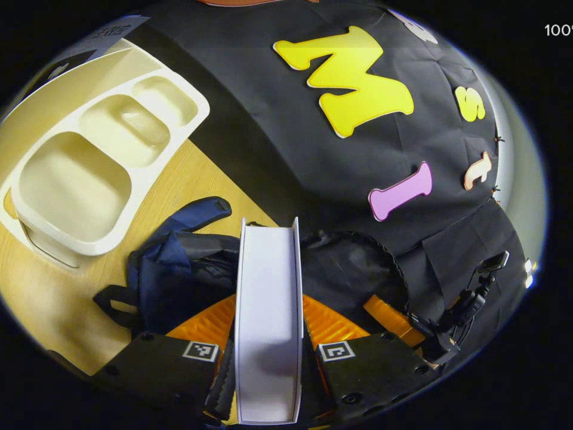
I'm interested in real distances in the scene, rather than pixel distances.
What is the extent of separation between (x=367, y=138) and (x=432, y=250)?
73.5cm

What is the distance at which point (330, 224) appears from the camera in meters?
0.69

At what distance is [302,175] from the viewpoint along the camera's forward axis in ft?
1.84

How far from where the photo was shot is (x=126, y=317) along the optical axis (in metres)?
0.14

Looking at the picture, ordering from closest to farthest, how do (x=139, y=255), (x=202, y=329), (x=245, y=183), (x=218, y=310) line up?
(x=202, y=329) < (x=218, y=310) < (x=139, y=255) < (x=245, y=183)

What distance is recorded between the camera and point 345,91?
0.38 metres

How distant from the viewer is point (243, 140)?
18.16 inches

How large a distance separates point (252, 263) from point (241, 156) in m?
0.45

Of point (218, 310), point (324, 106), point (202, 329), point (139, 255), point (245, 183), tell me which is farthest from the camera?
point (245, 183)

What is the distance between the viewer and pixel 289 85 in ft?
1.19

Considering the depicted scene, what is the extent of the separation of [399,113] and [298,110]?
1.045 ft

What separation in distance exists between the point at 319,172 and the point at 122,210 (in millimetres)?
526

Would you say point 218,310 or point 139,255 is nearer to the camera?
point 218,310

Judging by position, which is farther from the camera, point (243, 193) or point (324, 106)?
point (243, 193)

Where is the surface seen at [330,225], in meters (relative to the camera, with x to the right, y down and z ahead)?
(0.166, 0.044, 0.696)

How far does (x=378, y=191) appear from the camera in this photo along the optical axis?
614 mm

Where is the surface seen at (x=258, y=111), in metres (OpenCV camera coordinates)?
(-0.063, -0.288, 0.401)

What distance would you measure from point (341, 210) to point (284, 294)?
0.59 meters

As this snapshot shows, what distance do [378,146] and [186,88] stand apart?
0.54 metres

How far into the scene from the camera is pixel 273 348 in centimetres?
8.2

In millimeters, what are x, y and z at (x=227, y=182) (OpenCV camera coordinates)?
(-170, -108, 526)

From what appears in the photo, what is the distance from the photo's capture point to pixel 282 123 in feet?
1.44

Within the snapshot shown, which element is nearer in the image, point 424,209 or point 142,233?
point 142,233
